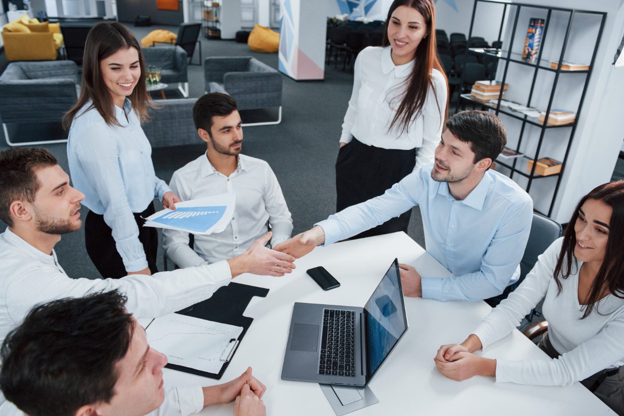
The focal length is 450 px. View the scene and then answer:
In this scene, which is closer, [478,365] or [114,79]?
[478,365]

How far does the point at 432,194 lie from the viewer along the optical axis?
6.94 ft

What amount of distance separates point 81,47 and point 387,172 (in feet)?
27.4

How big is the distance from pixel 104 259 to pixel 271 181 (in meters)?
0.91

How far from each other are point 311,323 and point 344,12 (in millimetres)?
13488

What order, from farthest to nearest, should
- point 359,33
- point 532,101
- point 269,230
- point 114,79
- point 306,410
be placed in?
point 359,33
point 532,101
point 269,230
point 114,79
point 306,410

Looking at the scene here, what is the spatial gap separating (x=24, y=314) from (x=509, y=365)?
1471mm

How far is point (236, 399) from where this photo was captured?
126 cm

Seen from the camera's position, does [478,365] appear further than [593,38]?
No

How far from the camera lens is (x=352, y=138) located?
279 centimetres

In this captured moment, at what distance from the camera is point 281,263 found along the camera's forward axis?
5.84ft

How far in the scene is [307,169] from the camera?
510cm

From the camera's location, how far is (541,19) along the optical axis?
3670mm

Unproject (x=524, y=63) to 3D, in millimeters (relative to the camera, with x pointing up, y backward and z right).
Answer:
(1192, -3752, 1756)

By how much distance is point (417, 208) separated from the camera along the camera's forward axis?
4.50 m

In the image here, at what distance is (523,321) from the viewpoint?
2331 millimetres

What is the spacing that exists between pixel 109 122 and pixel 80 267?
174cm

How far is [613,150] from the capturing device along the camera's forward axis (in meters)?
3.76

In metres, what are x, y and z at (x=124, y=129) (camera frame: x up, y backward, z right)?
(0.34, -1.98, -0.82)

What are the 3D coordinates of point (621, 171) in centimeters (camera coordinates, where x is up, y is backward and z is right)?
(43, -532, 364)

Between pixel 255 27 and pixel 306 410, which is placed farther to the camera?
pixel 255 27

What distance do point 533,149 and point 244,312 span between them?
3.33m

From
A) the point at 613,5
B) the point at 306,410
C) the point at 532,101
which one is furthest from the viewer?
the point at 532,101
